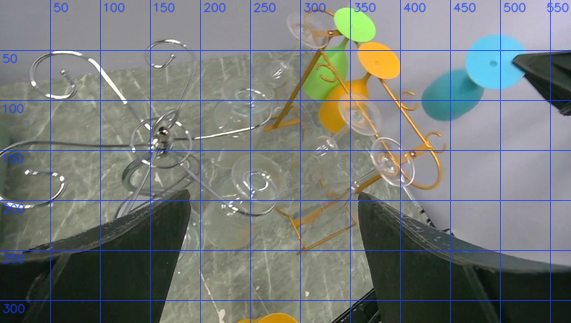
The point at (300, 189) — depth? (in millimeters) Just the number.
706
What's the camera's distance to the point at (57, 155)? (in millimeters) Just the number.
538
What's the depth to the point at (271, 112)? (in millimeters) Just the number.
336
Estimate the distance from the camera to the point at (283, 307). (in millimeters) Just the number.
568
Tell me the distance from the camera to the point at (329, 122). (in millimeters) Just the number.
565
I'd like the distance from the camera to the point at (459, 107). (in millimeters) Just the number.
465
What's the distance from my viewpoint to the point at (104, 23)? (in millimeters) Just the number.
562
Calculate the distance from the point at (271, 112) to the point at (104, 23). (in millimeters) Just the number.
459
